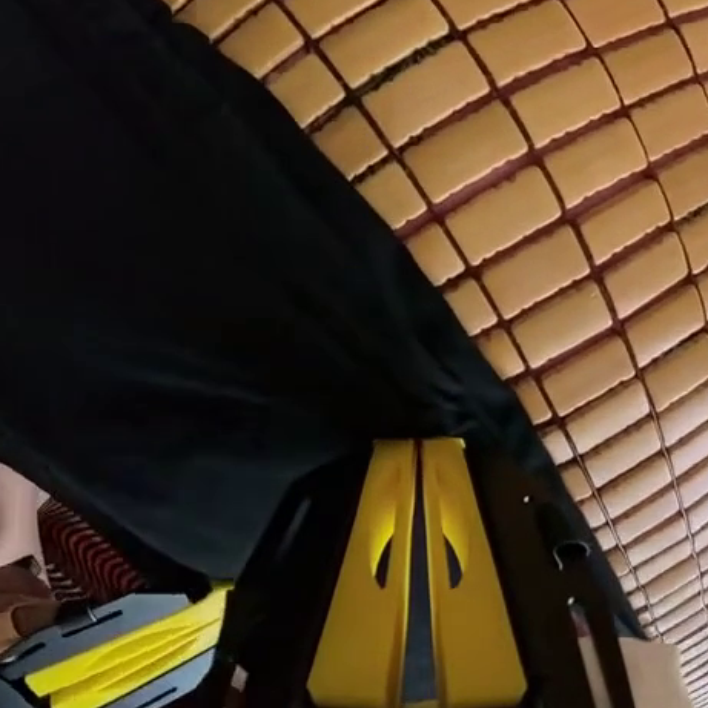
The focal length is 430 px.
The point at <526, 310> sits 0.141 m from the camera.
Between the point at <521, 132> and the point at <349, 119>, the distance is 0.053 m.
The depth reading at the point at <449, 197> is 0.131 m.
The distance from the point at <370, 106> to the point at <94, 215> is 0.094 m.
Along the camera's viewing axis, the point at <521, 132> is 0.123 m out.
